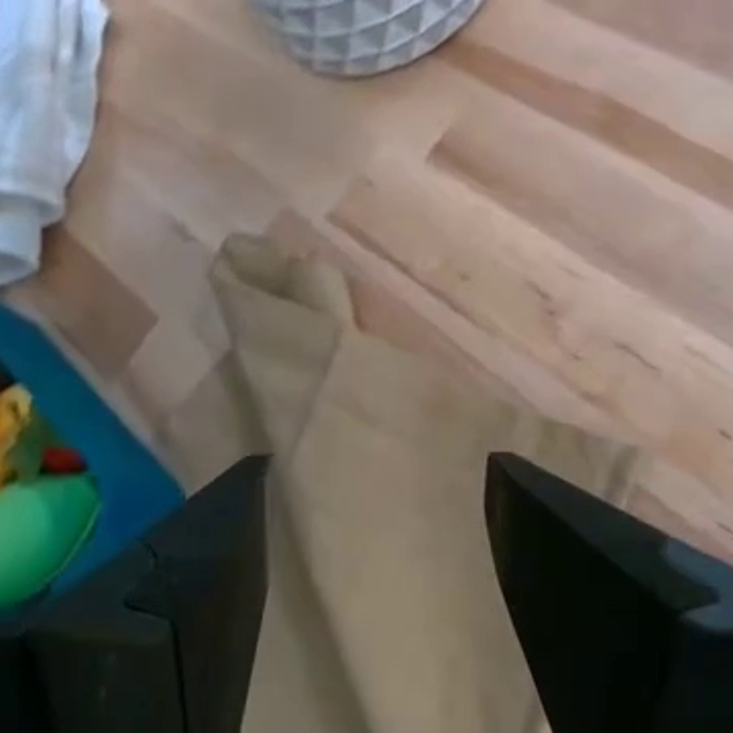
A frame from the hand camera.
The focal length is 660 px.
[request] My hand camera: how far up or down to the white patterned pot near x=349, y=37 from my aim, in inches?
[reply] up: 3.5
